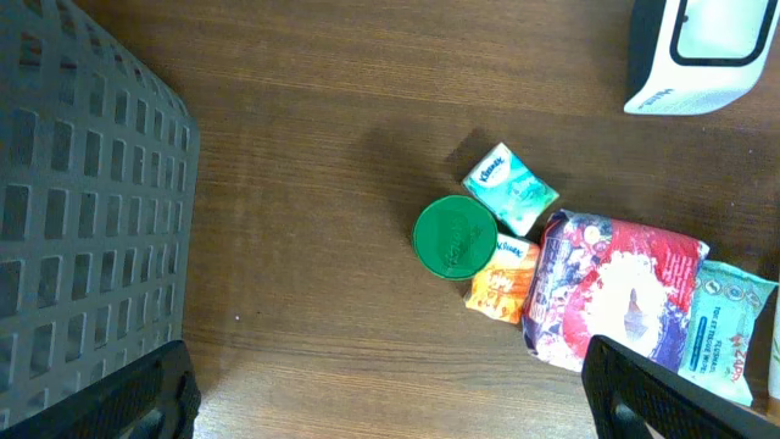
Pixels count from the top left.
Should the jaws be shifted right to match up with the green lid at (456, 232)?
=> Yes
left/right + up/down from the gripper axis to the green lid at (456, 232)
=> The sideways and vertical offset from the gripper's axis to the green lid at (456, 232) is 5 cm to the right and 7 cm down.
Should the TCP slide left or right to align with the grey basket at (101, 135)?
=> left
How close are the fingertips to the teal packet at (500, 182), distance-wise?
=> Distance is 29 cm.
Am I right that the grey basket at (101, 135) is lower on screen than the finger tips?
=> No.
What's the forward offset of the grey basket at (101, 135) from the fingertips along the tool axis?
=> About 18 cm along the axis.
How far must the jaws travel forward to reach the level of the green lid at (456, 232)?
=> 20 cm from the fingertips.
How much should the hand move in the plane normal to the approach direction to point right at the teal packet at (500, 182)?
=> It's 10 cm to the right and 6 cm down in the gripper's frame.
